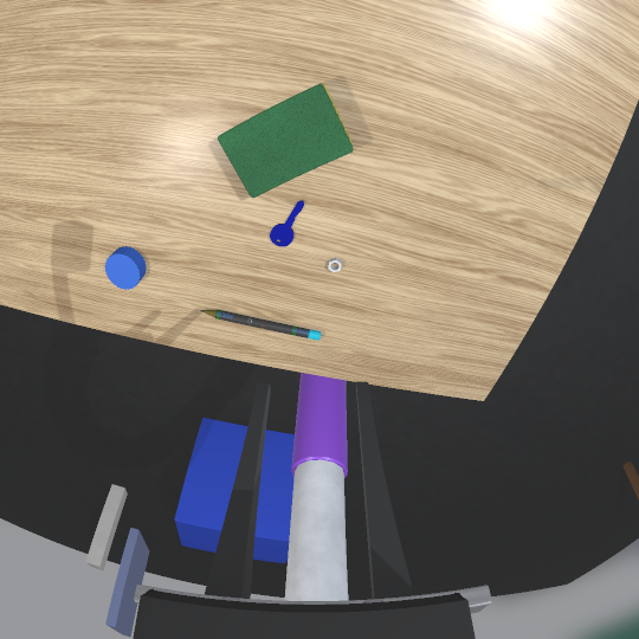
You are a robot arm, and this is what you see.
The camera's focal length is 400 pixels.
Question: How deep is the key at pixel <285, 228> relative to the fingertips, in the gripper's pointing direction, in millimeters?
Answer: around 243 millimeters

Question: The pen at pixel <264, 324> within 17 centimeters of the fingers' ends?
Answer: no

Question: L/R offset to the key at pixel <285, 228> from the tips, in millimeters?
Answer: left 37 millimeters

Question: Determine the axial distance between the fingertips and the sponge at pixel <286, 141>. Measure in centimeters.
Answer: around 21.8 centimeters

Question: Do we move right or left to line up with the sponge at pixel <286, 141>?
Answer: left

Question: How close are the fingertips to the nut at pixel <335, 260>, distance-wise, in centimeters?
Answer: around 24.7 centimeters

